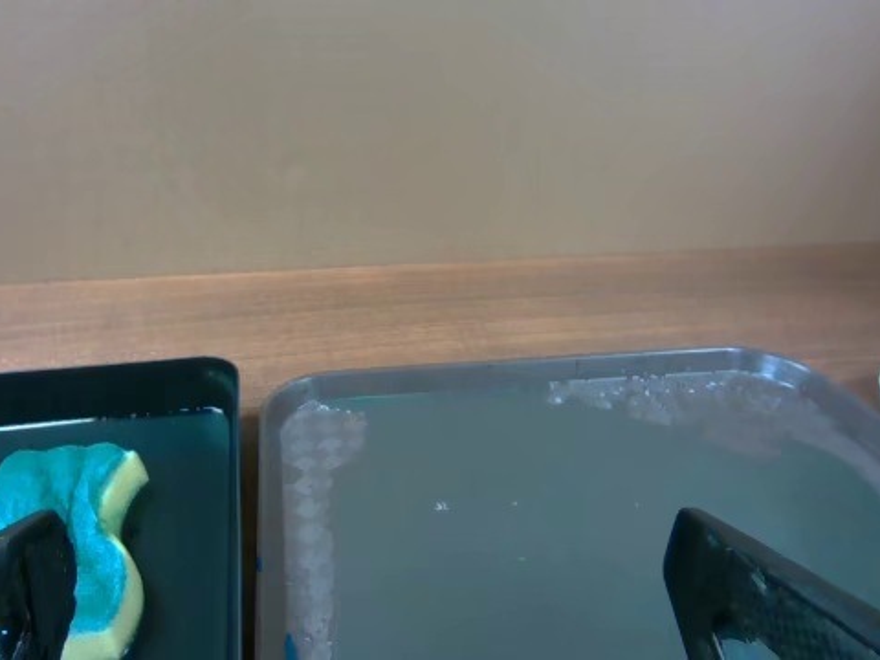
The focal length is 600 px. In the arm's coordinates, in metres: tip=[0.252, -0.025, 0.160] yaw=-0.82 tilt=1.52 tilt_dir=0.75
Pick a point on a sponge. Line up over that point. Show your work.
Sponge: at (83, 483)
Spot straight below the gripper: below the image
Error right in the image ≈ -0.141 m
Error up in the image ≈ 0.156 m
Image right, in the arm's axes = (cos(yaw), sin(yaw)) = (cos(-0.82), sin(-0.82)) = (0.682, -0.731)
Image up, in the arm's axes = (-sin(yaw), cos(yaw)) = (0.731, 0.682)
Move = error right × image right + error up × image up = -0.141 × (0.682, -0.731) + 0.156 × (0.731, 0.682) = (0.018, 0.209) m
Target = tip + move = (0.252, -0.025) + (0.018, 0.209) = (0.270, 0.184) m
Length of the move = √(0.018² + 0.209²) = 0.210 m
Lined up already (within 0.02 m)? 0.210 ≥ 0.02, so no
